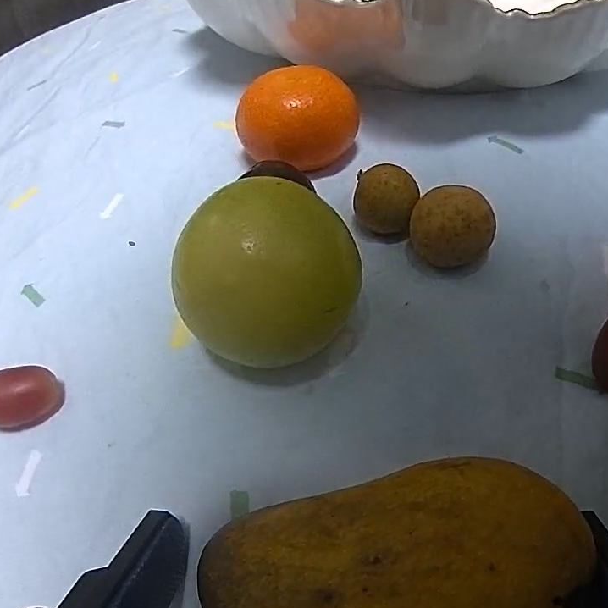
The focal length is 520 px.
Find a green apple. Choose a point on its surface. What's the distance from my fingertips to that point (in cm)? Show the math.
Where the fingertips would meet: at (367, 510), depth ≈ 13.1 cm
Green apple: at (264, 260), depth ≈ 11.0 cm
Forward = object depth − fingertip depth = 11.0 − 13.1 = -2.1 cm
Right of the fingertips ≈ -2.2 cm
Down from the fingertips ≈ -6.0 cm
Total distance = √(forward² + right² + down²) = √((-2.1)² + (-2.2)² + (-6.0)²) = 6.7 cm
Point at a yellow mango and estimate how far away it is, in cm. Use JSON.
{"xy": [400, 593], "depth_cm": 8.0}
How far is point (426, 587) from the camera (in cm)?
8.0
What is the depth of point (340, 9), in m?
0.151
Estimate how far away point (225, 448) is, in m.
0.129
